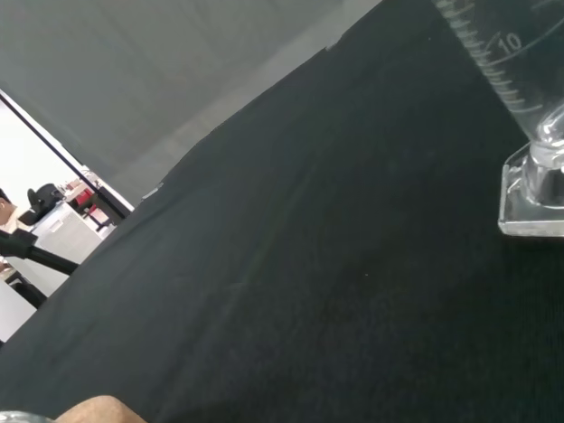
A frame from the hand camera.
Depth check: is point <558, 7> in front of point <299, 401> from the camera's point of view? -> yes
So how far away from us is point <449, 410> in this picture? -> 0.120 metres
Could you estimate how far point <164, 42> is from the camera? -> 1.881 metres
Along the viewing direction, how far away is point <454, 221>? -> 0.179 metres
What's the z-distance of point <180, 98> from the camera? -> 1.991 metres
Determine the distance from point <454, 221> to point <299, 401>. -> 0.075 metres
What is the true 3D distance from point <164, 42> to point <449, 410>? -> 1.916 metres
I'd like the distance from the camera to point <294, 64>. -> 1.787 metres
